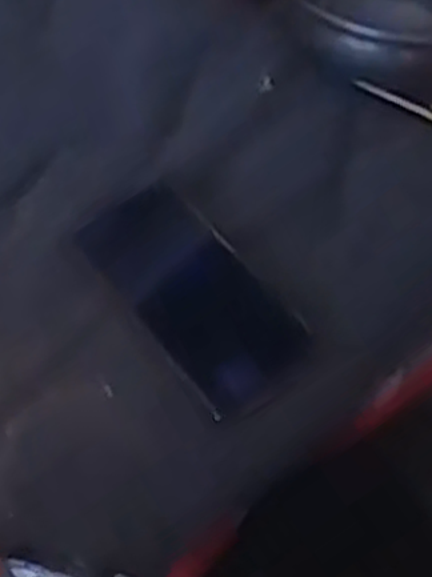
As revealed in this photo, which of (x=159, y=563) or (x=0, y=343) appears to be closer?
(x=159, y=563)

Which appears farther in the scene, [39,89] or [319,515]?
[39,89]

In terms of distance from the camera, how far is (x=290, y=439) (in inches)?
21.02

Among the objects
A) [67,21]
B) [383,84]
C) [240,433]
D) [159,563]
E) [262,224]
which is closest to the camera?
[159,563]

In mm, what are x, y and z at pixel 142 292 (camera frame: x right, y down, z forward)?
(-44, 3, 574)

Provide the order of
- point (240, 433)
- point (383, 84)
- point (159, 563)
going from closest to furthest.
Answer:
1. point (159, 563)
2. point (240, 433)
3. point (383, 84)

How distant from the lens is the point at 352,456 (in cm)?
52.8

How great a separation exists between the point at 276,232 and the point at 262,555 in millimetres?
193

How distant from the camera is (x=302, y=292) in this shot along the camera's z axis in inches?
22.23

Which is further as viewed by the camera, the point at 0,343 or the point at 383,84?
the point at 383,84

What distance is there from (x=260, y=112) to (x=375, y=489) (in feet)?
0.88

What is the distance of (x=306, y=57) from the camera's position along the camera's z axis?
2.211 feet

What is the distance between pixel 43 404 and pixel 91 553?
0.10 m

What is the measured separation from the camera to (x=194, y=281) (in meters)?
0.57

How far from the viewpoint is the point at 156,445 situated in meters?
0.52

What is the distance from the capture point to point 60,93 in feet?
2.30

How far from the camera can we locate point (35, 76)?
2.365 ft

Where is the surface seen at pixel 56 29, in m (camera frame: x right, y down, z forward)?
(-0.125, -0.201, 0.763)

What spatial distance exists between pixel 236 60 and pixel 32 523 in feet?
1.21

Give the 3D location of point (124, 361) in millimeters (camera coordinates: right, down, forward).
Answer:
(-52, 42, 545)

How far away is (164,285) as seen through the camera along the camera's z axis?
1.892ft

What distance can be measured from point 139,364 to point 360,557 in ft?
0.53

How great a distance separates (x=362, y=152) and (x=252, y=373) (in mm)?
174
